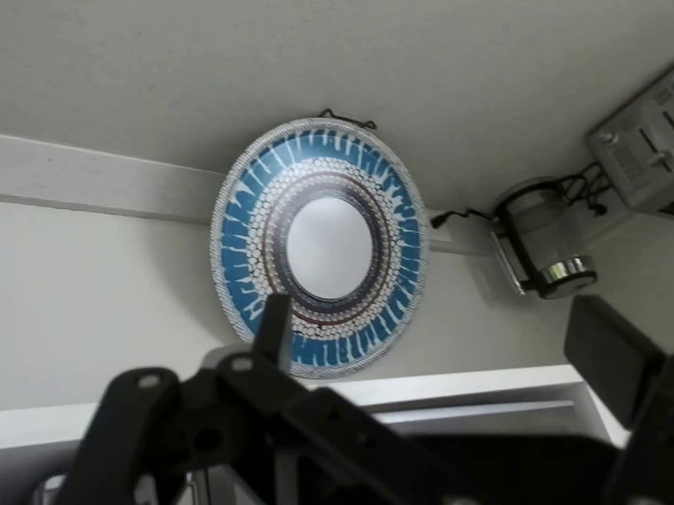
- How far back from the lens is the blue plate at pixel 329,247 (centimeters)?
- 84.8 centimeters.
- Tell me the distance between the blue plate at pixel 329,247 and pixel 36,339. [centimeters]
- 43.4 centimeters.
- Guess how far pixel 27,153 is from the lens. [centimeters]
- 71.7 centimeters.
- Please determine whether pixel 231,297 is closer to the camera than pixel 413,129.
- Yep.
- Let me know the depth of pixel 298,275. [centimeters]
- 81.3 centimeters.
